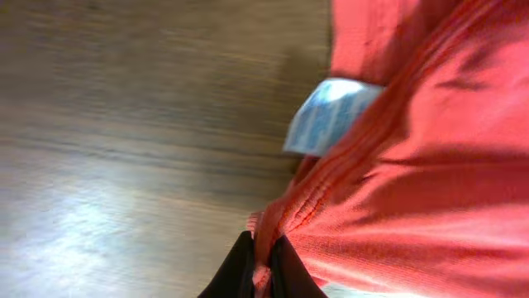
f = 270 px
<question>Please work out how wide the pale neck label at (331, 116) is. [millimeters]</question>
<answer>22 millimeters, roughly.</answer>
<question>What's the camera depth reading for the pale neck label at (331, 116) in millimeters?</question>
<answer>117 millimeters, roughly.</answer>
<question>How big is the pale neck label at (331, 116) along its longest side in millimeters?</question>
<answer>Roughly 41 millimeters at its longest.</answer>
